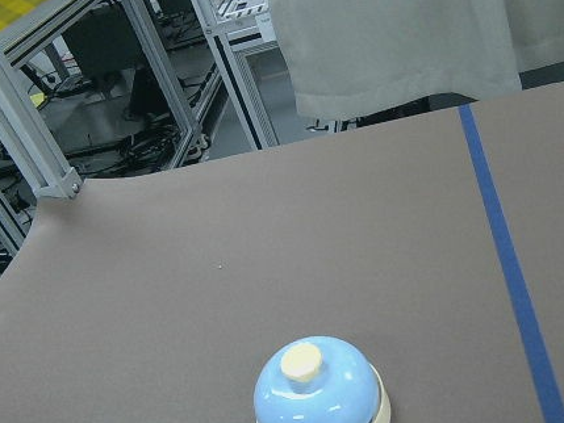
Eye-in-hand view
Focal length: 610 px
Q: For my depth test, please say which of point x=523, y=287 and point x=262, y=405 is the farther object.
A: point x=523, y=287
Q: Which one is more distant from the lens: point x=418, y=139 or point x=413, y=218?
A: point x=418, y=139
Q: How far away does point x=101, y=351 sit from the point where this was shot?
A: 41.4 centimeters
Q: If I'm looking through this camera, how far away is point x=439, y=209?
A: 41.7 centimeters
